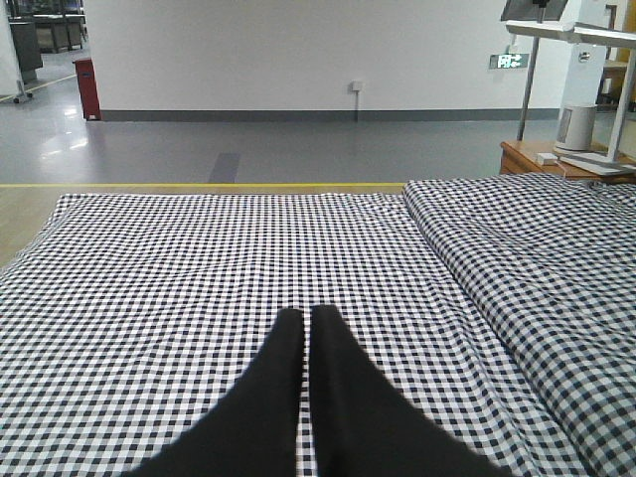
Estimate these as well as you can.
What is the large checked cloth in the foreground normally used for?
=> Covering a surface
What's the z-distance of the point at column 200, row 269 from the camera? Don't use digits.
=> One thousand eighty-three millimetres.
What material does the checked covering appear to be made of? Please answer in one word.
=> Fabric
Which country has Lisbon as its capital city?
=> Portugal
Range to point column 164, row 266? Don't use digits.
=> One thousand ninety-eight millimetres.
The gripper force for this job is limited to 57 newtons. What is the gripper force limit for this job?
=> 57 newtons
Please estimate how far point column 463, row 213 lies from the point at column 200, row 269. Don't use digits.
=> Six hundred sixty-five millimetres.
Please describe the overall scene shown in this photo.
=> A broad surface covered with a small black and white checked cloth fills most of the view, with a dark gripper shape at the bottom. Behind it are a grey floor and a plain white panel or wall. Several items stand at the right side, including a pale cylindrical object and an upright pole.
